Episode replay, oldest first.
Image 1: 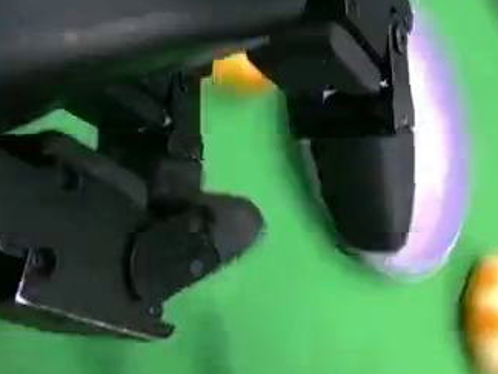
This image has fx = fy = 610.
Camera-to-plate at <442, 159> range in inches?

18

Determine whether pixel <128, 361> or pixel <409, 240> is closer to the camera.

pixel <128, 361>

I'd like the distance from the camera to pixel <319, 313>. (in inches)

13

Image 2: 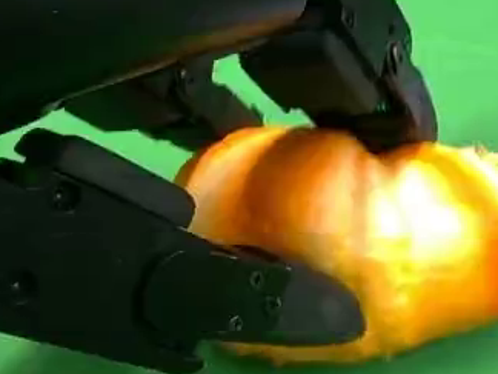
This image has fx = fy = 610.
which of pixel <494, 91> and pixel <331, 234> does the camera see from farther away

pixel <494, 91>

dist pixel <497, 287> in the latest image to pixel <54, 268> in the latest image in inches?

4

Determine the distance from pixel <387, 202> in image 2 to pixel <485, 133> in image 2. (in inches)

5

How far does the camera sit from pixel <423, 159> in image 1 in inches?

18

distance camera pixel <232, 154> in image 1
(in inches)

12

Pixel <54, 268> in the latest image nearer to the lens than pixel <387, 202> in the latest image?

yes

